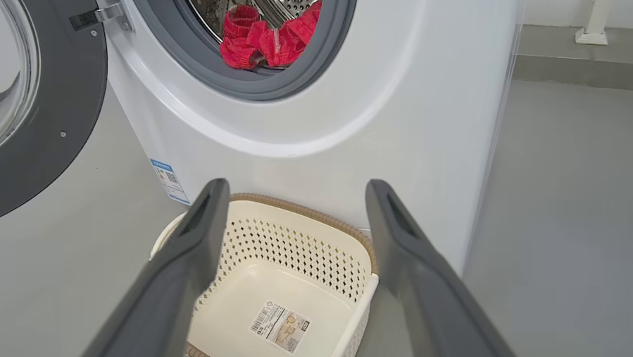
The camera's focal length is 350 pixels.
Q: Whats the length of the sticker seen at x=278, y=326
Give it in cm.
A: 7.5 centimeters
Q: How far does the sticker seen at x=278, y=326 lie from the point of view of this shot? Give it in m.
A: 0.504 meters
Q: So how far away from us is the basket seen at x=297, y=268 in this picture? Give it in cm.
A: 57.2 centimeters
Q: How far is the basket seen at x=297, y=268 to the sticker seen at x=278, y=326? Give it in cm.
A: 9.5 centimeters
